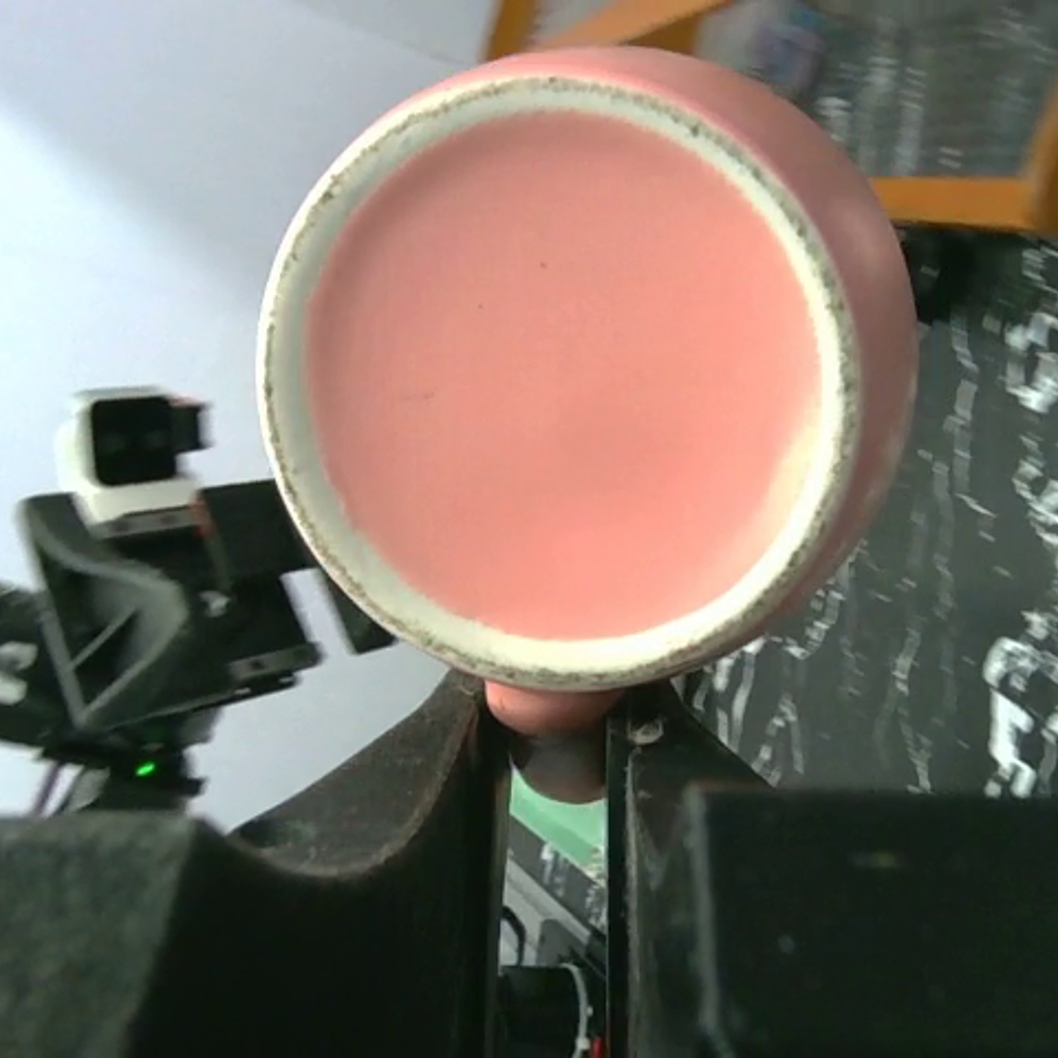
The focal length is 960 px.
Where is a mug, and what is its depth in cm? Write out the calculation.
Location: (587, 314)
Endpoints: (292, 513), (884, 217)
Apparent size = √((884 − 292)² + (513 − 217)²) = 662 px
Actual size ≈ 6.3 cm
Depth = focal length × actual size ÷ apparent size = 960 × 6.3 ÷ 662 = 9.1 cm
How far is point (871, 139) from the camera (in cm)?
52.3
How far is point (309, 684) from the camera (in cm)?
86.4
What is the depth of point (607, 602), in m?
0.092
